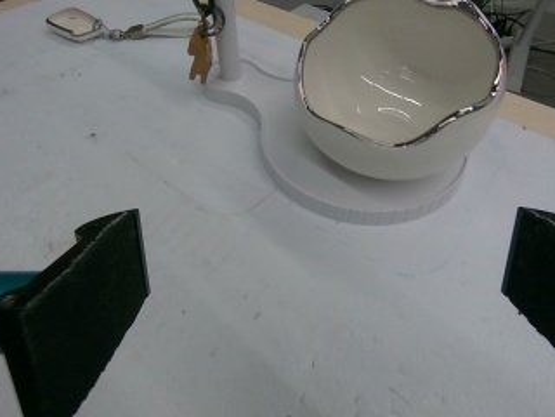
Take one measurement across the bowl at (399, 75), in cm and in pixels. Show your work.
True size ≈ 12.2 cm
Edges: (295, 90), (503, 90)
Size in pixels = 503 - 295 = 208 px
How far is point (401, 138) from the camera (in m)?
0.298
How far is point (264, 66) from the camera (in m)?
0.394
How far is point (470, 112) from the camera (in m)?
0.208
